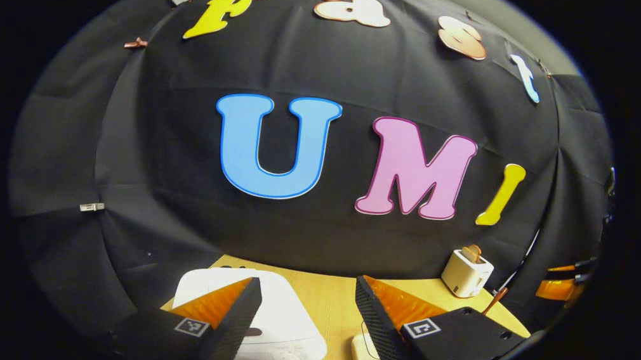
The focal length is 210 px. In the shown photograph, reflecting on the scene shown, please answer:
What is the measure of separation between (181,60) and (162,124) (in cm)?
26.2

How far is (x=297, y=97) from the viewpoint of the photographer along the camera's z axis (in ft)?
1.591

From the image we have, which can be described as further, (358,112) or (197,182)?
(197,182)

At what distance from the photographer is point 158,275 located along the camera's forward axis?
1.843 feet

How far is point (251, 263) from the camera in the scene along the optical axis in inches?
26.96

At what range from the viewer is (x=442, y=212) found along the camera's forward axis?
56.3cm

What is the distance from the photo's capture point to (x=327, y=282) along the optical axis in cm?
65.0

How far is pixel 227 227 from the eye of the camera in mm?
613

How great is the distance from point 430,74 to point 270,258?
85.9 cm

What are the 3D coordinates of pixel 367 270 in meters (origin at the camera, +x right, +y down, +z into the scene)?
(0.174, 0.370, 0.657)

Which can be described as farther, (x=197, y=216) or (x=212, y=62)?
(x=197, y=216)

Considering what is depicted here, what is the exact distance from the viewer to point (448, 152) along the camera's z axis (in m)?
0.504

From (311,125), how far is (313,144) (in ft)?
0.184

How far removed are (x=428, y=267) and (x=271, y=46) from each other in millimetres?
1012

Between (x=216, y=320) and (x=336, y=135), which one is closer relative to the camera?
(x=216, y=320)

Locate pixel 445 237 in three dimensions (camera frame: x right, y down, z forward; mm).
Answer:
(451, 225, 600)

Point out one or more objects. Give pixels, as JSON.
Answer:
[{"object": "white rice cooker", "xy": [278, 329]}]

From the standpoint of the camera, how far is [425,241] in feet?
1.972
